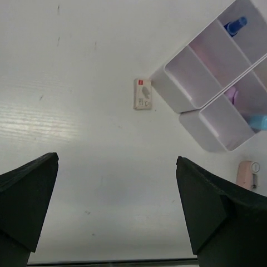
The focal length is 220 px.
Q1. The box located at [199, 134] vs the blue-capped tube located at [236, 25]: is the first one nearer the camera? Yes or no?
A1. no

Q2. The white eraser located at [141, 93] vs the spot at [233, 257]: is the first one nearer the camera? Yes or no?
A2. no

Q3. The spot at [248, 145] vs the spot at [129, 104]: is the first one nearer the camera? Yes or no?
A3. no

